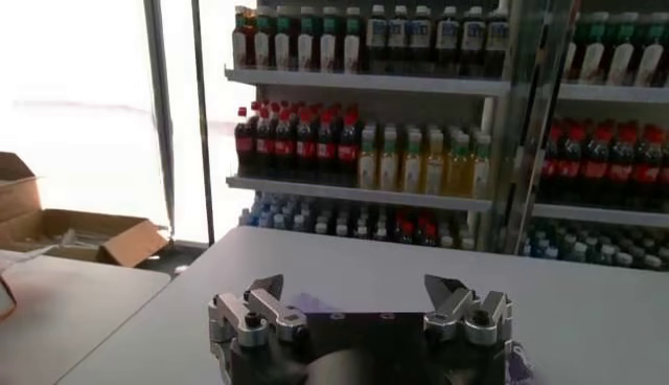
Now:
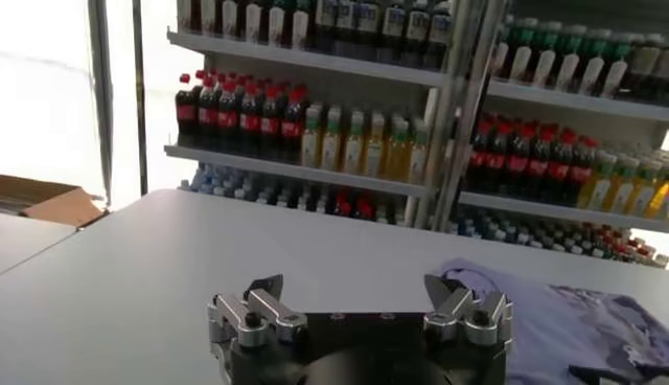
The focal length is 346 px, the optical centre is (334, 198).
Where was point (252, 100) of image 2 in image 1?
[307, 127]
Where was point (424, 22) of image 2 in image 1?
[481, 31]
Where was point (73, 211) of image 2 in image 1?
[143, 243]
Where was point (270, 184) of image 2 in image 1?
[327, 208]
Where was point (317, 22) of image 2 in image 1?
[368, 44]
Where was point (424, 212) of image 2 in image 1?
[490, 228]
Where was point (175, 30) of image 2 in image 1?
[231, 67]
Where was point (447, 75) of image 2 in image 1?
[506, 83]
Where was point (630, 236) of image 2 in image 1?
out of view
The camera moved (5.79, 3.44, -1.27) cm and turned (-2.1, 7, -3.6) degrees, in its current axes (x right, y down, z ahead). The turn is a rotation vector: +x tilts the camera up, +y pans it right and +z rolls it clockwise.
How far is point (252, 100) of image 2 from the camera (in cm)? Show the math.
Same point in image 1: (307, 127)
Lens distortion: small
Corrected for the turn = (307, 127) rotated by (2.1, -7, 3.6) degrees = (269, 109)
Shift in x = 269 - 252 = 17 px
Pixels from centre = 269 - 334 = -65 px
Depth = (focal length * move right - pixels from centre * move ahead) / shift = (346 * 5.79 - (-65) * (-1.27)) / 17 = (2003.34 - 82.55) / 17 = 1920.79 / 17 = 113.0 cm
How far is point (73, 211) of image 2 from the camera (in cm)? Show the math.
Same point in image 1: (143, 243)
Lens distortion: small
Corrected for the turn = (143, 243) rotated by (2.1, -7, 3.6) degrees = (82, 219)
Shift in x = 82 - 73 = 9 px, too small to triangulate
Depth: about 180.6 cm
